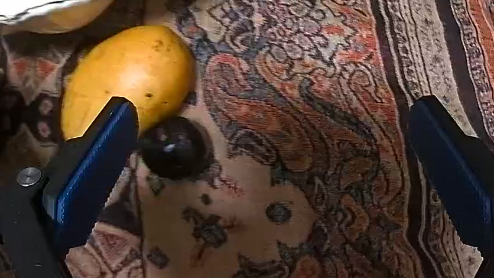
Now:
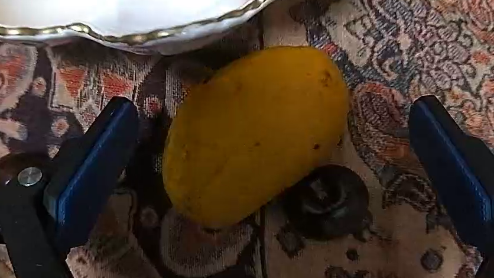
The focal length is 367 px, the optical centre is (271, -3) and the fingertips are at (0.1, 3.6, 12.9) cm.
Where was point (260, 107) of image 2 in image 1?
[109, 66]
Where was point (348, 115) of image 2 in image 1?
[203, 82]
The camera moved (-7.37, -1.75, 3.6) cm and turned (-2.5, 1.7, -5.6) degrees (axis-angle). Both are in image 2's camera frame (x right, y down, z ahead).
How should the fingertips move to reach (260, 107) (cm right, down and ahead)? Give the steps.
Same point in image 1: (109, 66)
Lens distortion: too large to triangulate
Estimated depth ≈ 11.0 cm
Right of the camera = (x − centre x) × depth ÷ focal length = (260 − 271) × 11.0 ÷ 367 = -0.3 cm
Down from the camera = (y − centre y) × depth ÷ focal length = (107 − (-3)) × 11.0 ÷ 367 = 3.3 cm
From the fingertips = (right, down, depth) − fingertips = (-0.3, 3.3, 11.0) − (0.1, 3.6, 12.9) = (-0.4, -0.3, -1.9) cm
Would the fingertips close on that exact spot? yes
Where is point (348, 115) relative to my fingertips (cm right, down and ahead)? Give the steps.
Same point in image 1: (203, 82)
Lens distortion: small
Without the rotation = (203, 82) rotated by (2.5, -1.7, 5.6) degrees = (185, 58)
Shift in x = 185 − 348 = -163 px
Pixels from centre = 185 − 271 = -86 px
Depth = (focal length × move right − pixels from centre × move ahead) ÷ shift = (367 × (-7.37) − (-86) × 3.6) ÷ (-163) = (-2704.79 − (-309.6)) ÷ (-163) = -2395.19 ÷ (-163) = 14.7 cm
Right of the camera ≈ 3.3 cm
Down from the camera ≈ 5.0 cm
From the fingertips = (right, down, depth) − fingertips = (3.3, 5.0, 14.7) − (0.1, 3.6, 12.9) = (3.2, 1.4, 1.8) cm
Would the fingertips close on that exact spot? maybe
